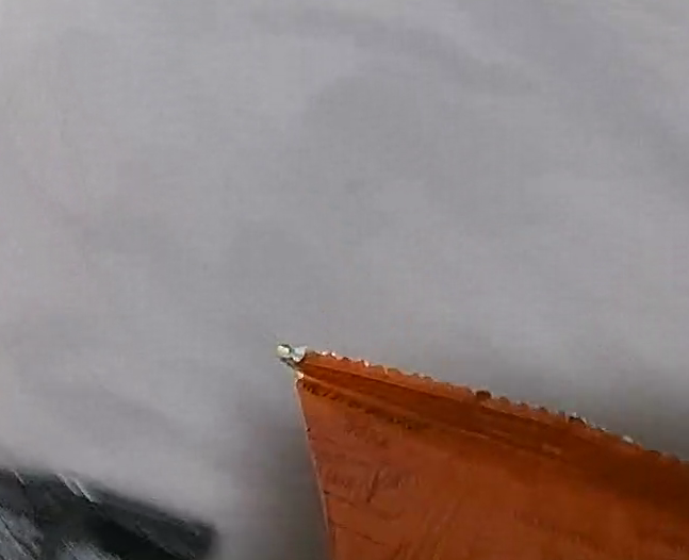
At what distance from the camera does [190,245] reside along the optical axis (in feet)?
0.46

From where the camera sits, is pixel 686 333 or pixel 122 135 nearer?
pixel 686 333

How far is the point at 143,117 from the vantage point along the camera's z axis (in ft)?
0.48

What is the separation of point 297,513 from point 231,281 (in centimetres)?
5.0

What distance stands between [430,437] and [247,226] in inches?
2.58

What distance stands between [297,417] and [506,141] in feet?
0.23

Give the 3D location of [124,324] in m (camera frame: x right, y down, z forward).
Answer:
(-0.050, 0.008, 0.144)

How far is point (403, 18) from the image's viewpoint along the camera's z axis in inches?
5.19

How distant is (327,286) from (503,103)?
0.164 feet

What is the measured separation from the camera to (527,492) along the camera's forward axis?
0.08 metres

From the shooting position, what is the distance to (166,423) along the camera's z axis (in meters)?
0.14

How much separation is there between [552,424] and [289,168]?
7.7cm

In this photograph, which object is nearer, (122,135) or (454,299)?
(454,299)

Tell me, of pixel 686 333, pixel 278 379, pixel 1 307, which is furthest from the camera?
pixel 1 307

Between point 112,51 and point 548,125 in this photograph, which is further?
point 112,51

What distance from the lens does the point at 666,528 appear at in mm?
74

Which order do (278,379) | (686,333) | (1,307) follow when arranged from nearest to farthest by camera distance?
(686,333) < (278,379) < (1,307)

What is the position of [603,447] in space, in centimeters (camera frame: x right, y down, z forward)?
(3.5, 2.2, 8.1)

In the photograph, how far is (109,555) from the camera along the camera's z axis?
0.14m

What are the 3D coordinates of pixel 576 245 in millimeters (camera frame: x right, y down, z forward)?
(43, -8, 119)

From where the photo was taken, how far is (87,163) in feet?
0.49

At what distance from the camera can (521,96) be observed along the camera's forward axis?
124 mm

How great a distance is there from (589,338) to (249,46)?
95mm
